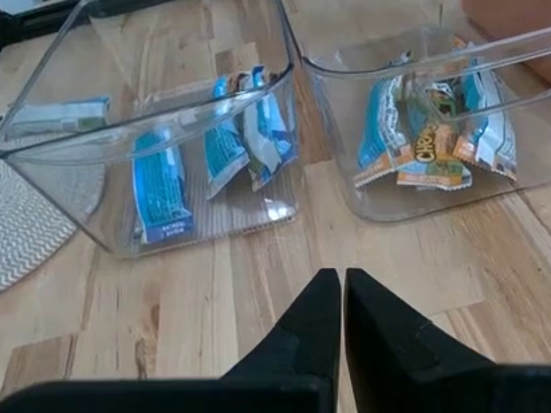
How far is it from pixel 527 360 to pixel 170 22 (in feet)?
1.846

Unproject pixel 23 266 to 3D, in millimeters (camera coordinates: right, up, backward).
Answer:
(-172, -41, -301)

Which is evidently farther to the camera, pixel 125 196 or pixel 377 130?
pixel 125 196

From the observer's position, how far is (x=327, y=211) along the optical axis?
0.901ft

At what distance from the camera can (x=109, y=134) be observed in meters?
0.215

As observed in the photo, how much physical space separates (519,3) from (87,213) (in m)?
0.330

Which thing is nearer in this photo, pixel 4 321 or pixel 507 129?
pixel 507 129

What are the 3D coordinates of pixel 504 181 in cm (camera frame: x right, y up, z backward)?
(13.5, 1.5, -25.0)

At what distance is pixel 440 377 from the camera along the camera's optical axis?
5.3 centimetres

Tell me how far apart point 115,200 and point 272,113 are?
107 millimetres

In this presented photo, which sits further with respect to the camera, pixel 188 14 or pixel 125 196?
pixel 188 14

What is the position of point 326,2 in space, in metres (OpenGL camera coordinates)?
(0.062, 0.245, -0.521)

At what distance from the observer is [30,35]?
0.675 m

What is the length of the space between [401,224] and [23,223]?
0.912 ft

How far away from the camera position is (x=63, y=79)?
0.325 meters

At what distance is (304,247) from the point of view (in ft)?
0.848

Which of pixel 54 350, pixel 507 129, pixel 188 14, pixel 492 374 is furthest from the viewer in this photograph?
pixel 188 14

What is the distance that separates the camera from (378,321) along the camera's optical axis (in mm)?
73

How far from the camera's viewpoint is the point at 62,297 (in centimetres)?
27.5

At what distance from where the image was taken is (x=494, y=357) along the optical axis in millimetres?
187

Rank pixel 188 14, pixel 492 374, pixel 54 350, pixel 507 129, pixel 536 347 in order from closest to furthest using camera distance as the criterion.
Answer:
pixel 492 374 → pixel 536 347 → pixel 507 129 → pixel 54 350 → pixel 188 14

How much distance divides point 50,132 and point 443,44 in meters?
0.330

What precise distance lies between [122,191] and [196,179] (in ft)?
0.138
